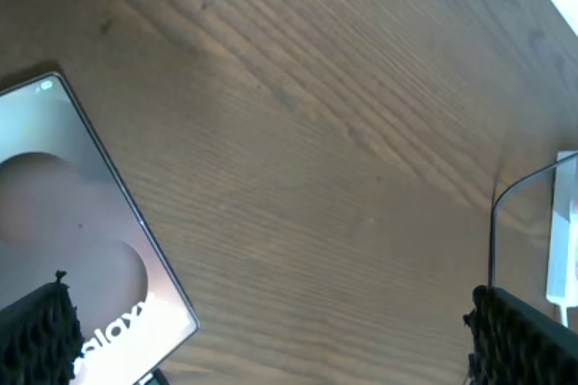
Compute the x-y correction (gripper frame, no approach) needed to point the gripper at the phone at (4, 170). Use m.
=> 0.127 metres left; 0.029 metres down
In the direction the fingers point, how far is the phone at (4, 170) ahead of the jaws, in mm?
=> approx. 112 millimetres
